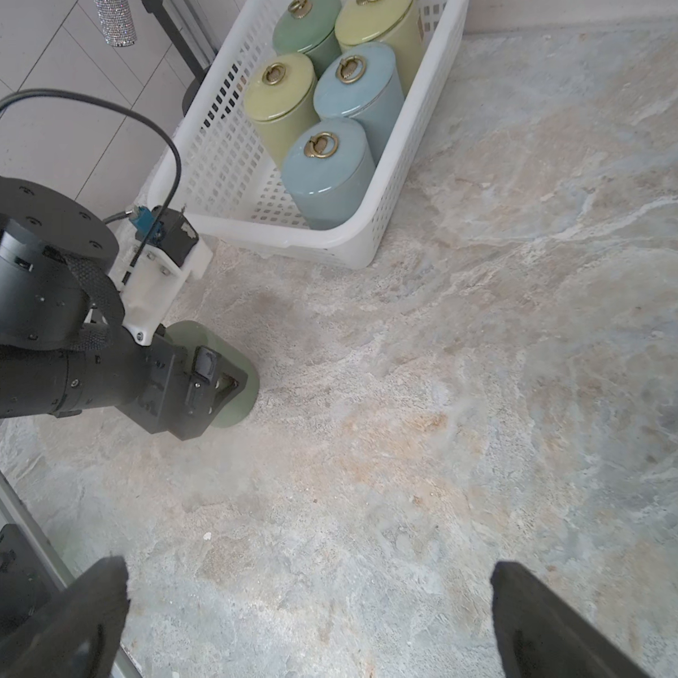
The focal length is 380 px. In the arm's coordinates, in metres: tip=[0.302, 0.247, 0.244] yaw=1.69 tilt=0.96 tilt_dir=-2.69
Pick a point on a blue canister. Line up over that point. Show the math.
Blue canister: at (329, 165)
Going straight down, the gripper lands at: (438, 552)
Gap right in the image ~ -0.043 m
Gap up in the image ~ 0.286 m
Image right, in the arm's axes = (cos(yaw), sin(yaw)) = (cos(1.69), sin(1.69)) = (-0.119, 0.993)
Image up, in the arm's axes = (-sin(yaw), cos(yaw)) = (-0.993, -0.119)
Move = gap right * image right + gap up * image up = -0.043 * (-0.119, 0.993) + 0.286 * (-0.993, -0.119) = (-0.279, -0.077) m
Goal = tip + move = (0.302, 0.247) + (-0.279, -0.077) = (0.023, 0.170) m
Length of the move = sqrt((-0.279)**2 + (-0.077)**2) = 0.289 m
Lined up before the move (within 0.02 m)? 0.289 >= 0.02, so no
